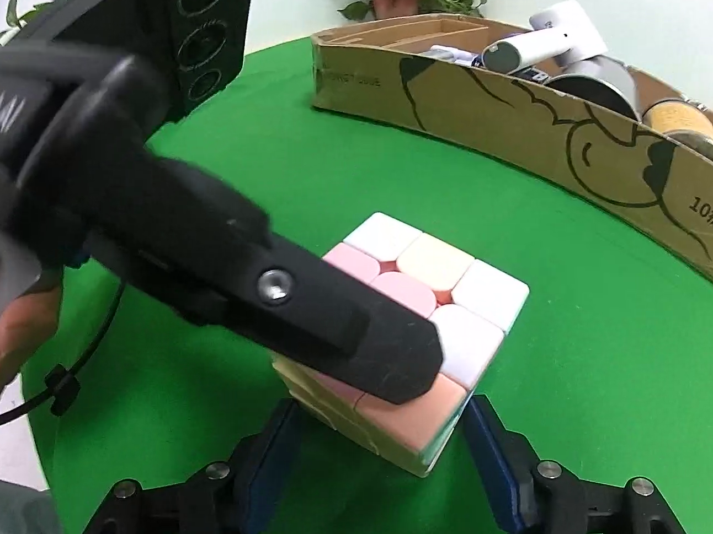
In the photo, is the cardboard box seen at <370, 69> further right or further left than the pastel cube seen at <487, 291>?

Left.

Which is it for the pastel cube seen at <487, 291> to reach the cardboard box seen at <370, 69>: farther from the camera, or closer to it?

Farther.

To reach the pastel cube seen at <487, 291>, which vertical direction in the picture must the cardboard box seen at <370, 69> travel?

Down.

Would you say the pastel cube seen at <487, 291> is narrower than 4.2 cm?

Yep.

